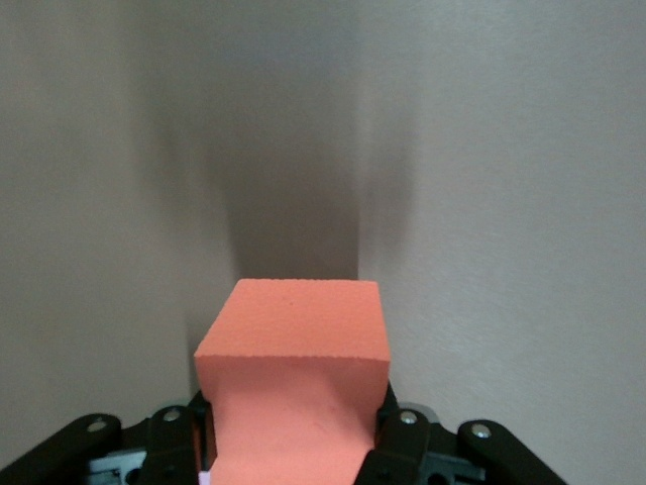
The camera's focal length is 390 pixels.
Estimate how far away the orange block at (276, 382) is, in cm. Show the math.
Actual size ≈ 5.6 cm
Edge pixels: (200, 382), (387, 382)
Size in the image = 387 - 200 = 187 px
Depth = focal length × actual size / size in the image = 390 × 5.6 / 187 = 11.7 cm
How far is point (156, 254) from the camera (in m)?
0.225
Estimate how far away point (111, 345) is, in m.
0.244
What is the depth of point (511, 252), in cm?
19.8
